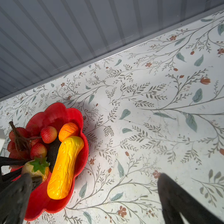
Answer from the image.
teleop check: sideways distance from claw to the red flower-shaped fruit bowl at (57, 113)? No need to be exact. -> left: 11 cm
For alignment with the green leafy cap at (40, 164), is a left correction of the hand required? Return a boolean. -> true
Advance the TCP 40 cm along its approach direction: would it remain short of the red flower-shaped fruit bowl at (57, 113)? Return a boolean. -> false
How far in front of the end effector tip, along its axis, is the green leafy cap at (40, 164)? No need to be exact. -> about 12 cm
